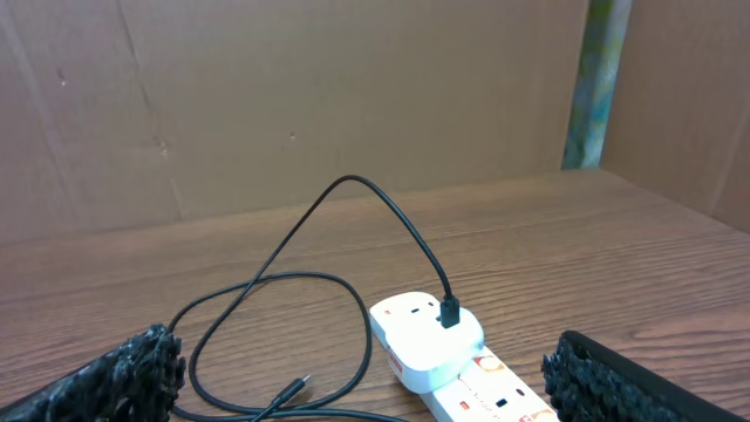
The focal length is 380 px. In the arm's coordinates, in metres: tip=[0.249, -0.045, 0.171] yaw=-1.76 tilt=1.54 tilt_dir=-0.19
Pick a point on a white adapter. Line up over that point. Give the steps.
White adapter: pixel (430, 351)
Spot straight below the gripper: below the picture
Gap right in the picture ≈ 0.031 m
Gap up in the picture ≈ 0.123 m
Picture right, in the arm's axes = (cos(yaw), sin(yaw)) = (cos(-1.76), sin(-1.76)) = (-0.188, -0.982)
Picture up, in the arm's axes = (-sin(yaw), cos(yaw)) = (0.982, -0.188)
Move = gap right * picture right + gap up * picture up = 0.031 * (-0.188, -0.982) + 0.123 * (0.982, -0.188) = (0.115, -0.054) m
Target = tip + move = (0.249, -0.045) + (0.115, -0.054) = (0.364, -0.099) m
Length of the move = sqrt(0.115^2 + (-0.054)^2) = 0.127 m
Lined up before moving (within 0.02 m)? 0.127 >= 0.02, so no
